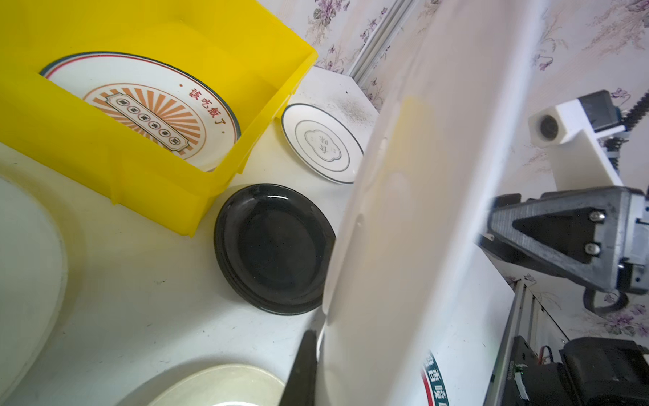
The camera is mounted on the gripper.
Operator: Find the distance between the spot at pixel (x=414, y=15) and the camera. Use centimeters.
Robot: 68.5 centimeters
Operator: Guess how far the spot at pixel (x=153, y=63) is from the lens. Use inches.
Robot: 11.9 inches
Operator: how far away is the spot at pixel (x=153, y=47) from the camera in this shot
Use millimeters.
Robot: 348 millimeters
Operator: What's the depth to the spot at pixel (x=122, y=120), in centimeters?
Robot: 25.3 centimeters
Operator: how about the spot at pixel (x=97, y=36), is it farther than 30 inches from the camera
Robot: no
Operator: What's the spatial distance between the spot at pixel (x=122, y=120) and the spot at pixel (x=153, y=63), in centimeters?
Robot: 9.5 centimeters
